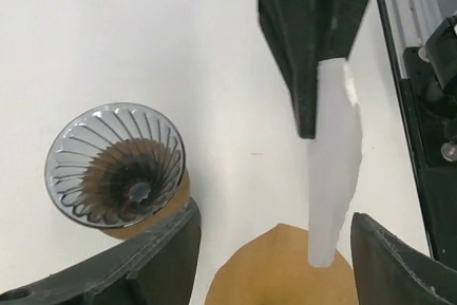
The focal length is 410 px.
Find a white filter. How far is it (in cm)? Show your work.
Location: (327, 189)
Opposite edges: (335, 59), (335, 249)
Apparent span = 249 - 59 = 190 px
Actual span ≈ 8.6 cm
Depth = focal length × actual span / apparent span = 410 × 8.6 / 190 = 18.6 cm
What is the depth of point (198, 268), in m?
0.50
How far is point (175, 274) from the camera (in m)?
0.12
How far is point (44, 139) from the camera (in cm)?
54.3
